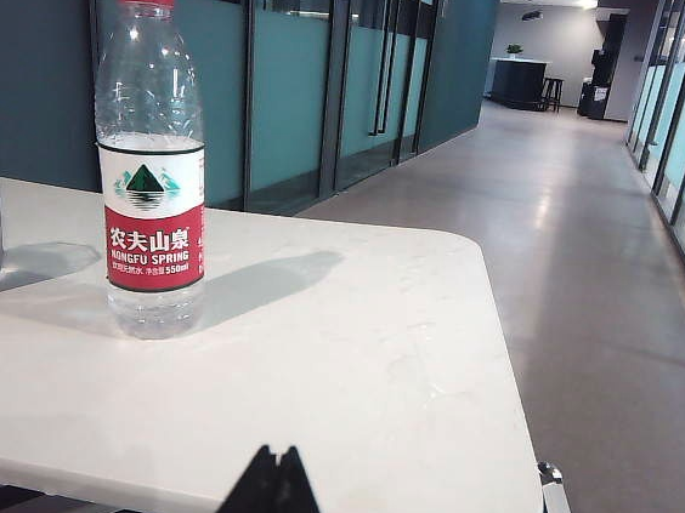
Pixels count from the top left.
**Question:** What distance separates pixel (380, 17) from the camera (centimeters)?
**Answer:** Approximately 394.8 cm.

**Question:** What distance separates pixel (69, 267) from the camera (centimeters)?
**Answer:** Approximately 47.2 cm.

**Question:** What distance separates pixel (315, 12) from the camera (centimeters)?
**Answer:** Approximately 314.2 cm.

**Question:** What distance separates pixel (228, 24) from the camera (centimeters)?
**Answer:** Approximately 246.9 cm.

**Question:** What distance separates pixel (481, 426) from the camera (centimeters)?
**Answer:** Approximately 31.4 cm.

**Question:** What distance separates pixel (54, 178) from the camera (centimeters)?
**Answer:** Approximately 179.4 cm.

